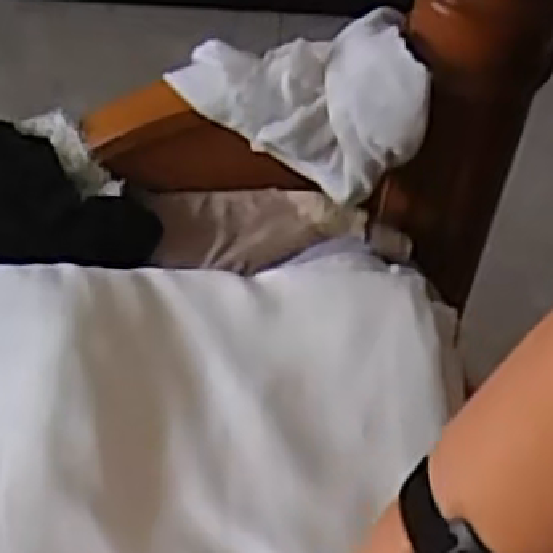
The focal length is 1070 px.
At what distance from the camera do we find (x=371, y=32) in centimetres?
84.3

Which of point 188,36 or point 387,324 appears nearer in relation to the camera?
point 387,324

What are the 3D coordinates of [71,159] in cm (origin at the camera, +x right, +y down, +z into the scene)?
(-18.2, -10.4, 93.9)

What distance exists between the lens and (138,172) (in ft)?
3.089

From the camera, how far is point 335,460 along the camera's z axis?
0.698 metres

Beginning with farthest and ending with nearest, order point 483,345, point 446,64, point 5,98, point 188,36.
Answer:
point 188,36, point 5,98, point 483,345, point 446,64

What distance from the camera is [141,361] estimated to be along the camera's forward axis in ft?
2.328

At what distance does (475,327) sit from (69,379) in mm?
939

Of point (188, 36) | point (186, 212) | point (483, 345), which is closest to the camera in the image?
point (186, 212)

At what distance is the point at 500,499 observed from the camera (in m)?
0.424

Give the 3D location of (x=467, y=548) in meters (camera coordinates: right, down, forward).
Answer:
(0.074, 0.107, 0.436)

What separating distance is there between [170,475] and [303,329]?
13.7cm

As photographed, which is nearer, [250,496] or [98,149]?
[250,496]

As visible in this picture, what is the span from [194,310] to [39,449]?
0.491 feet

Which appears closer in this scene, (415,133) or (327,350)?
(327,350)

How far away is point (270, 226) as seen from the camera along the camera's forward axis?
2.964 ft

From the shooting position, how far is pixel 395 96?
2.668ft

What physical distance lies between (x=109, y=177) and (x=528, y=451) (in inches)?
23.40

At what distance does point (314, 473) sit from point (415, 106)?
293mm

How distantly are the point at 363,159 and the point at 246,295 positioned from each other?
0.611ft

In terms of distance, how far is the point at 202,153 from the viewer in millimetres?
914

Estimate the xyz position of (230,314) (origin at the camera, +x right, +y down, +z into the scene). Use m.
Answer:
(-0.032, 0.026, 0.737)

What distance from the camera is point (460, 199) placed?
92.5 centimetres
